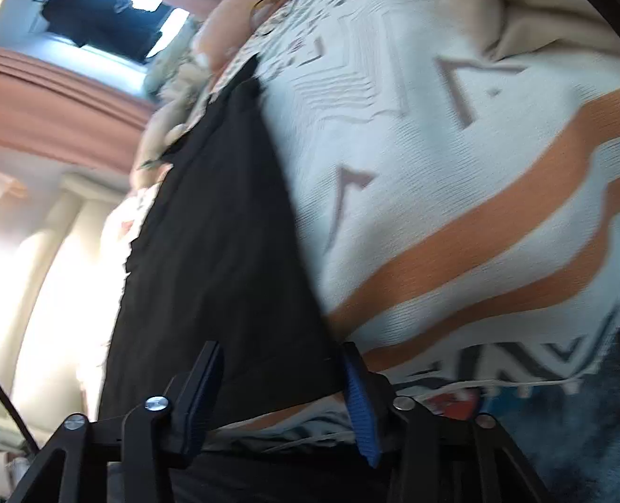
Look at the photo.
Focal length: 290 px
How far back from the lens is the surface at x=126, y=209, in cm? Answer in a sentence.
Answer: The range from the camera to the surface at x=126, y=209 is 141.1 cm.
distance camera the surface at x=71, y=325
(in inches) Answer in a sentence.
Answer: The distance between the lens and the surface at x=71, y=325 is 40.1 in.
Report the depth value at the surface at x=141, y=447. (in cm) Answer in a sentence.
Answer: Seen from the camera, the surface at x=141, y=447 lies at a depth of 5.2 cm.
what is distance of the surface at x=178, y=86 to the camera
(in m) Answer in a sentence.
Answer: Seen from the camera, the surface at x=178, y=86 lies at a depth of 1.476 m.
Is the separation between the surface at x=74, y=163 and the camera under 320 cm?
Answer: yep
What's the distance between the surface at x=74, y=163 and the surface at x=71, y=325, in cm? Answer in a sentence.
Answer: From the surface at x=74, y=163 to the surface at x=71, y=325 it is 122.1 cm.
